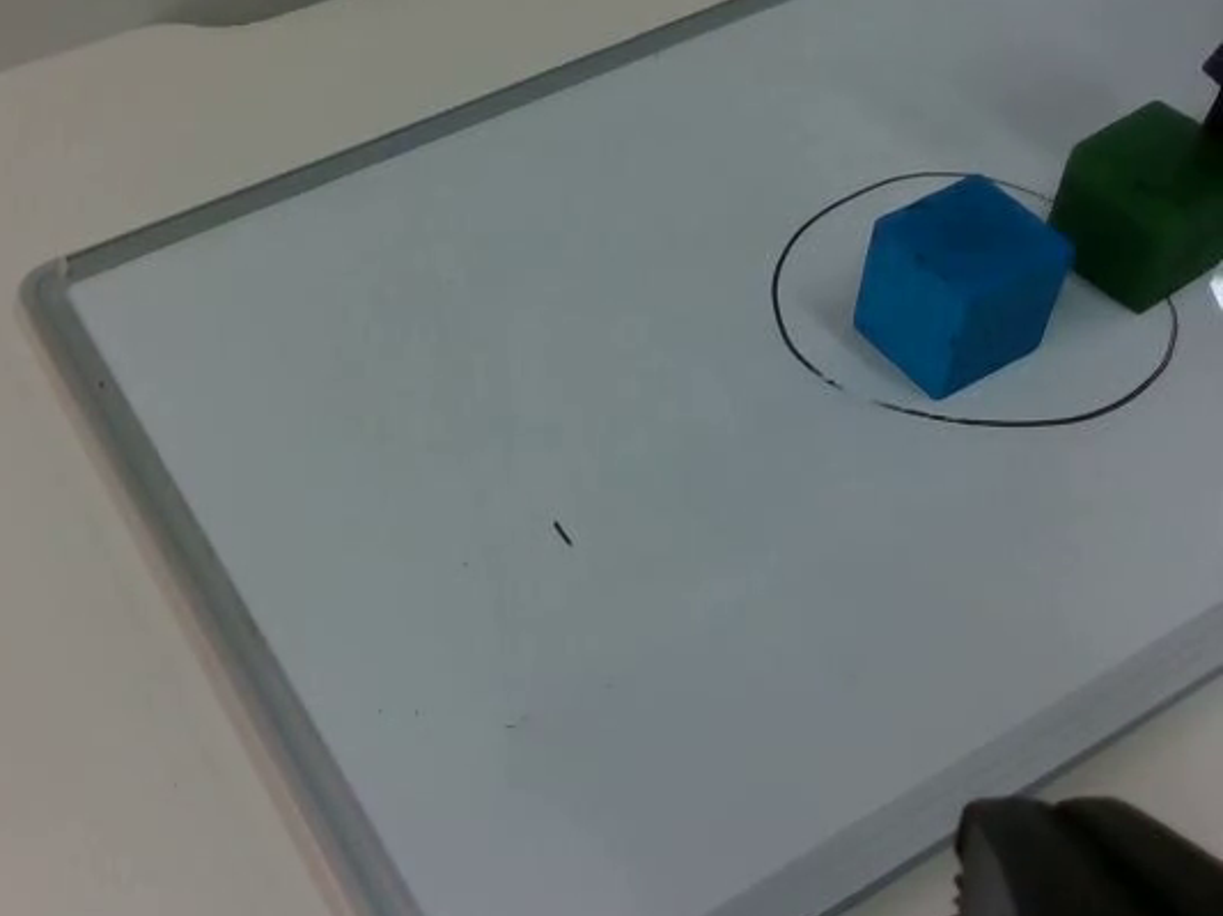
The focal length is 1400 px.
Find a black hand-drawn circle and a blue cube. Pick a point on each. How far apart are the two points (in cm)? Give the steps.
Black hand-drawn circle: pixel (914, 177), depth ≈ 59.8 cm
Blue cube: pixel (964, 269), depth ≈ 48.2 cm
Gap in the image plane ≈ 6.1 cm
Depth gap = 59.8 − 48.2 = 11.6 cm
Total distance = √(gap in the image plane² + depth gap²) = √(6.1² + 11.6²) = 13.1 cm
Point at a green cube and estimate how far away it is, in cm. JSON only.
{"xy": [1139, 207], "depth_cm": 50.7}
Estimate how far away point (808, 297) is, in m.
0.553
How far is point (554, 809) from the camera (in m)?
0.417
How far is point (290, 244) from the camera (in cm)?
59.5
